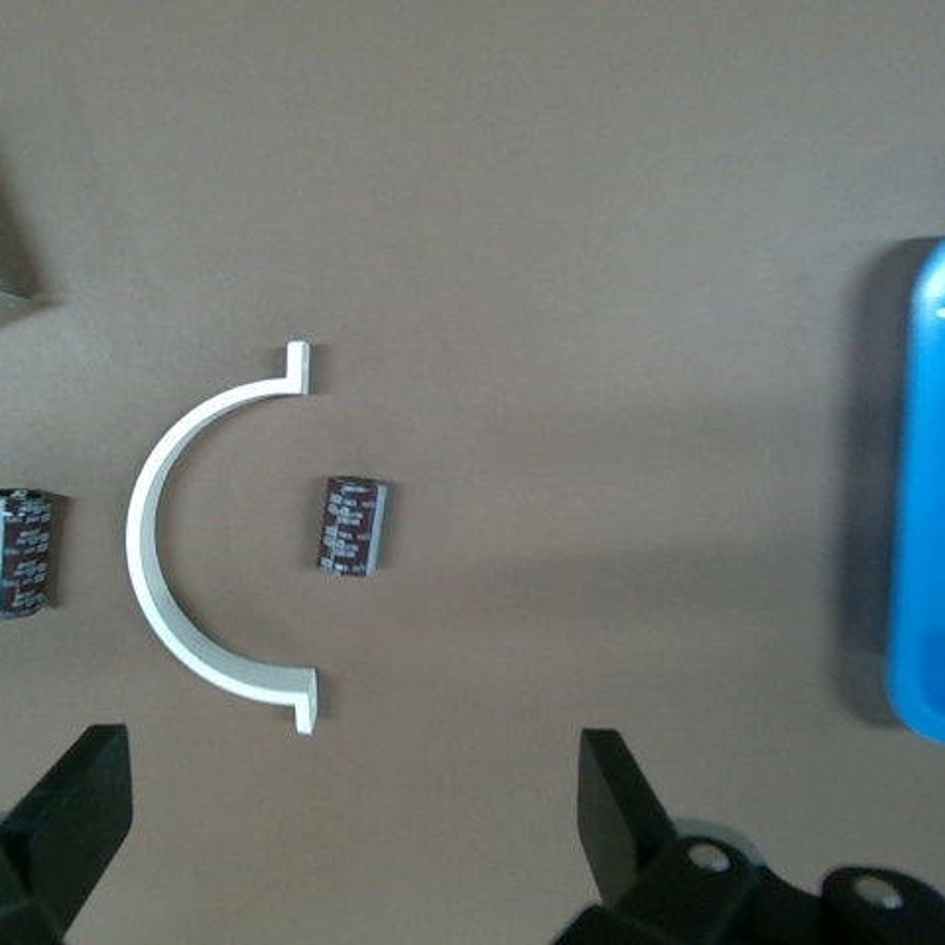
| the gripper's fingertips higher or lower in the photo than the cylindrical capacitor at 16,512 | lower |
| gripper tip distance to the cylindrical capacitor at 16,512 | 27.9 centimeters |
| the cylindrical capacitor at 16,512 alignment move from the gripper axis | 17.9 centimeters left / 2.8 centimeters up |
